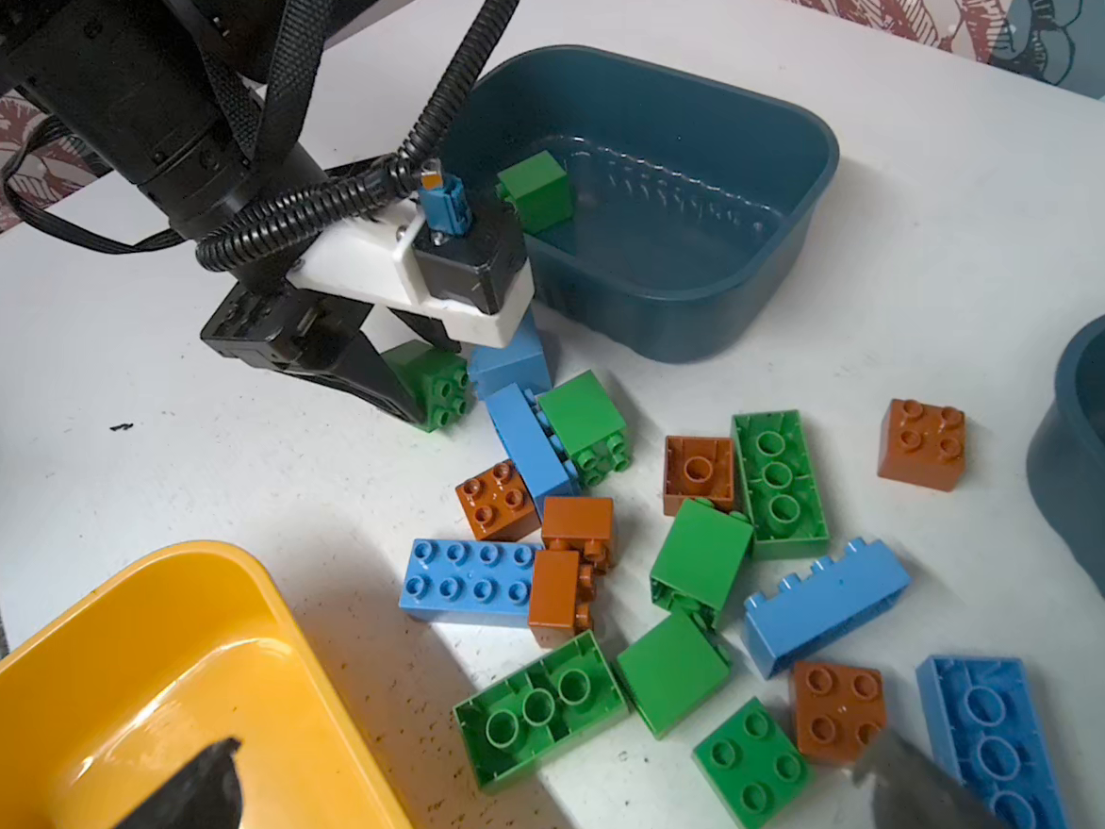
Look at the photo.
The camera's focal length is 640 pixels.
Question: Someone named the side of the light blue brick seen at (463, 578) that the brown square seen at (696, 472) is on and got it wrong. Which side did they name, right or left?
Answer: left

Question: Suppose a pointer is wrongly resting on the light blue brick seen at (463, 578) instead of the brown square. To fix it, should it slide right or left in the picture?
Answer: right

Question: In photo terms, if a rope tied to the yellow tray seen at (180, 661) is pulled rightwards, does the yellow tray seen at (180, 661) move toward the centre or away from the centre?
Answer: toward the centre

